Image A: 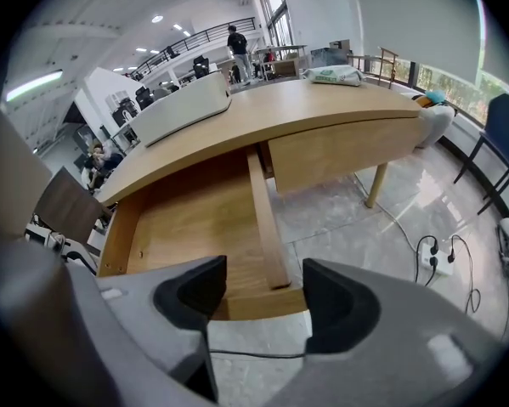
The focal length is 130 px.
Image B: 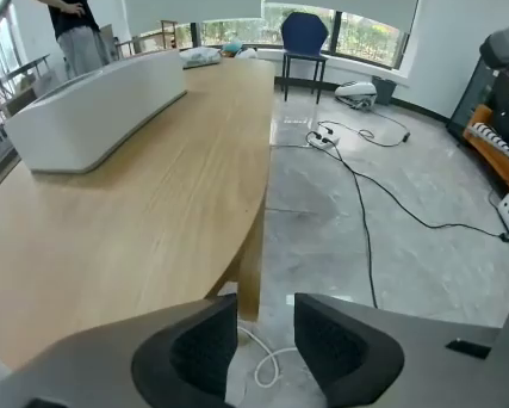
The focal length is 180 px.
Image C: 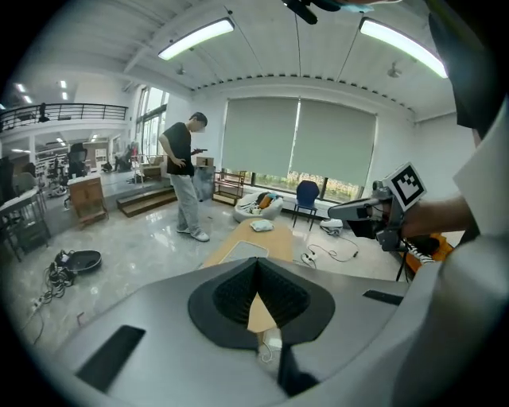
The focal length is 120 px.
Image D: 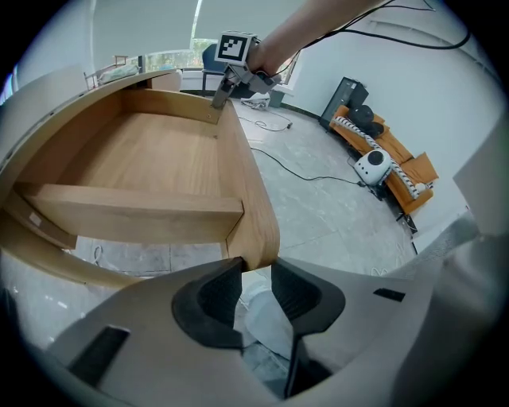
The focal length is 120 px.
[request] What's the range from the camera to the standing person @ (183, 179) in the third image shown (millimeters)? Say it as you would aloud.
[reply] One thousand two hundred forty-one millimetres
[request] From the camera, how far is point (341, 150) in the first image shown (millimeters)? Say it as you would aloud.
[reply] One hundred seventy-two millimetres
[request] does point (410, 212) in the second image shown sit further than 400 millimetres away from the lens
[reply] Yes
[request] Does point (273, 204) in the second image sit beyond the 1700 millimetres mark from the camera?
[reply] No
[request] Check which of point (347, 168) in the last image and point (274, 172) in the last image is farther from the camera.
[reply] Point (347, 168) in the last image
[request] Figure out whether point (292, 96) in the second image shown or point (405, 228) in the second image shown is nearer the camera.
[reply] Point (405, 228) in the second image shown
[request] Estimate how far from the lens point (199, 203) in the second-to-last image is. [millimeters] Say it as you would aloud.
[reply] Two thousand six hundred millimetres
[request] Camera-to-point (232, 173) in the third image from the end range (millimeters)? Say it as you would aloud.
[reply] One hundred fifty millimetres
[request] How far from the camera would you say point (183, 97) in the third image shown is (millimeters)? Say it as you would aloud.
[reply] Two thousand three hundred eighty millimetres
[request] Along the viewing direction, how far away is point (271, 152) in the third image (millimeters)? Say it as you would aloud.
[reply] Two thousand six hundred thirty-three millimetres
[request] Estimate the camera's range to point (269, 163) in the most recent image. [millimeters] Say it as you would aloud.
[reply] Seven hundred sixty-five millimetres
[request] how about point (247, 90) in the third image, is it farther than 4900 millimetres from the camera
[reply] No
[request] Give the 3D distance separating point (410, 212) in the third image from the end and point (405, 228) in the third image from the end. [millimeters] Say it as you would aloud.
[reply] One hundred fifteen millimetres
